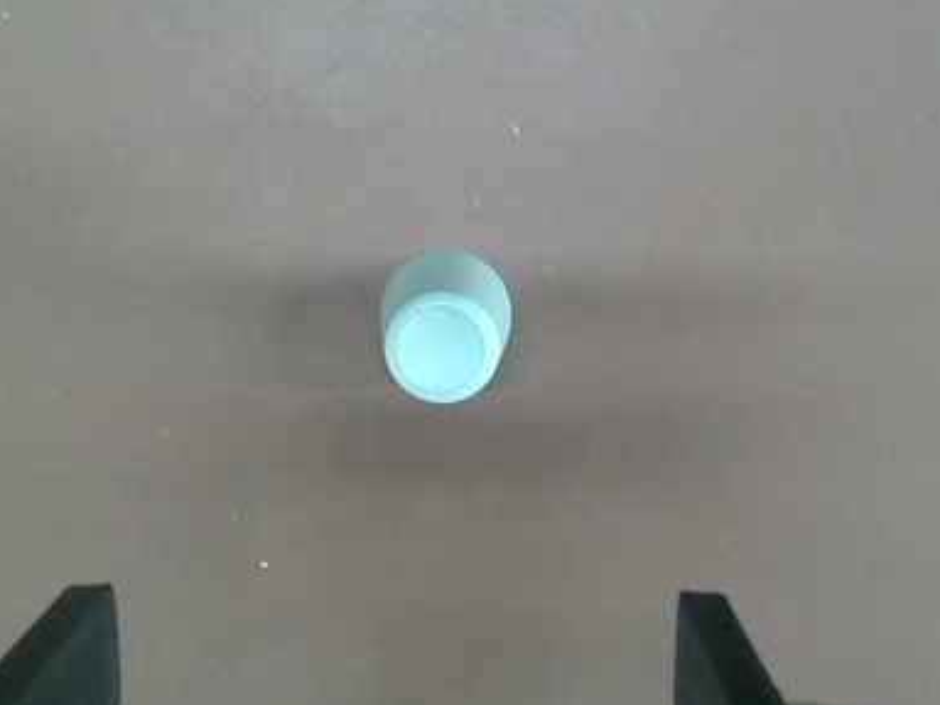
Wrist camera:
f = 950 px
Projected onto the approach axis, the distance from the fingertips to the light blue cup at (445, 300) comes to 12 inches.
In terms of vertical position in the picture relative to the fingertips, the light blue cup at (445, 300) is further up.
